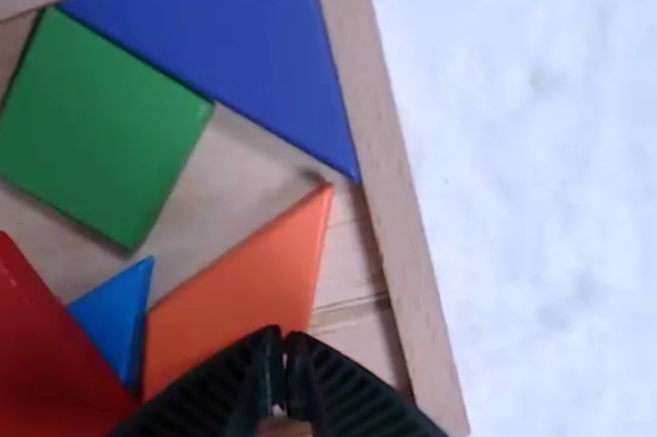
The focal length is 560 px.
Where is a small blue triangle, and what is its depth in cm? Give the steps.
Location: (116, 315)
Edge pixels: (73, 315), (143, 324)
Span in pixels = √((143 - 73)² + (324 - 315)²) = 71 px
Real span ≈ 1.6 cm
Distance = focal length · real span / span in pixels = 560 · 1.6 / 71 = 12.6 cm
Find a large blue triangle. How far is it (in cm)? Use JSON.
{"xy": [228, 52], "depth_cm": 11.1}
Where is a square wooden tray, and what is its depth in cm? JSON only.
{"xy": [395, 232], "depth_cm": 12.1}
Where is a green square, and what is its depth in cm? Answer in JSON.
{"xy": [99, 128], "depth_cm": 11.5}
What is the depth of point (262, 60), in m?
0.111
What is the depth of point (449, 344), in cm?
12.8
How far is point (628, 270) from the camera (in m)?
0.127
